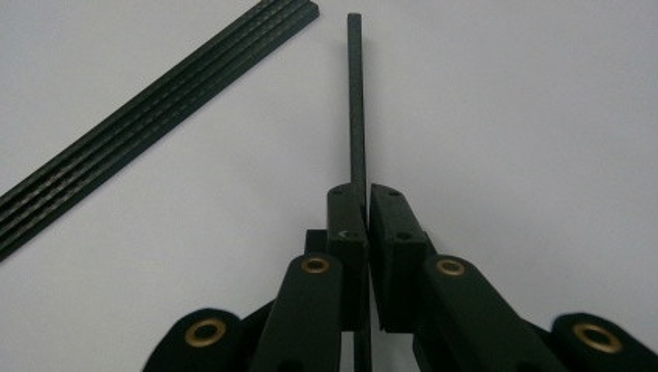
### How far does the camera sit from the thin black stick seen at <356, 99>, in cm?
14.0cm

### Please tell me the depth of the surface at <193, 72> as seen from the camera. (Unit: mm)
155mm

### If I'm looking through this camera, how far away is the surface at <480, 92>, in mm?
147mm

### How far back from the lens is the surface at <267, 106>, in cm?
15.0cm

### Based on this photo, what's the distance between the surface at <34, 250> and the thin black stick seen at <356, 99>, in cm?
13.8cm

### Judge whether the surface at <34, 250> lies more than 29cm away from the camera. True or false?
false

